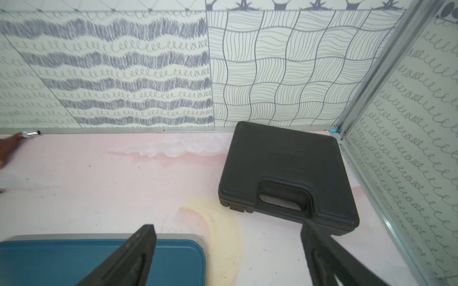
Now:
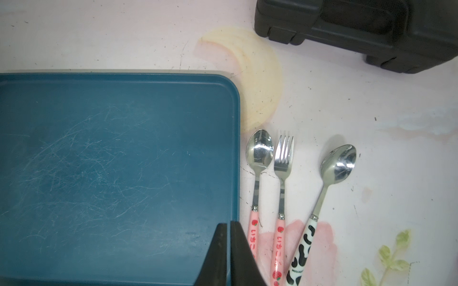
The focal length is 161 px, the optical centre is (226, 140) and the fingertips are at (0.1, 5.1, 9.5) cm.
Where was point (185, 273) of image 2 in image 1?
out of view
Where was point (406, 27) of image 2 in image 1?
[313, 210]
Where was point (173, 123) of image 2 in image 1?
out of view
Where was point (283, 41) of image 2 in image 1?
[240, 210]
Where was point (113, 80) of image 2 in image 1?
[102, 245]
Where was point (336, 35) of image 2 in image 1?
[273, 212]
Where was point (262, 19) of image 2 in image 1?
[222, 200]
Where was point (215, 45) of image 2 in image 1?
[191, 212]
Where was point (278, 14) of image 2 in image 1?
[231, 199]
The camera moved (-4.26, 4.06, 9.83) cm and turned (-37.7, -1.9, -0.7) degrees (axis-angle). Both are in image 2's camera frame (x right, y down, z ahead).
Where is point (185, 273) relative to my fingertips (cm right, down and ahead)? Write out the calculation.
In image 1: out of view, so can't triangulate
Depth by eye ≈ 20.8 cm
Right of the camera ≈ -5.3 cm
Down from the camera ≈ 16.0 cm
From the fingertips = (right, down, depth) - fingertips = (-5.3, 16.0, 20.8) - (0.1, 5.1, 9.5) = (-5.4, 10.9, 11.3) cm
Between the fingers? no
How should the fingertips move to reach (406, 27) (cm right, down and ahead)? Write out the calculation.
In image 1: (313, 210)
Lens distortion: small
With the camera's turn undone = (313, 210) rotated by (37.7, 1.9, 0.7) degrees = (315, 101)
Parallax in x = 315 - 406 = -91 px
Pixels from centre = 315 - 226 = 89 px
Depth = (focal length × move right - pixels from centre × move ahead) / parallax = (161 × (-4.26) - 89 × 9.83) / (-91) = (-685.86 - 874.87) / (-91) = -1560.73 / (-91) = 17.2 cm
Right of the camera ≈ 19.4 cm
Down from the camera ≈ -11.4 cm
From the fingertips = (right, down, depth) - fingertips = (19.4, -11.4, 17.2) - (0.1, 5.1, 9.5) = (19.3, -16.5, 7.7) cm
Between the fingers? no
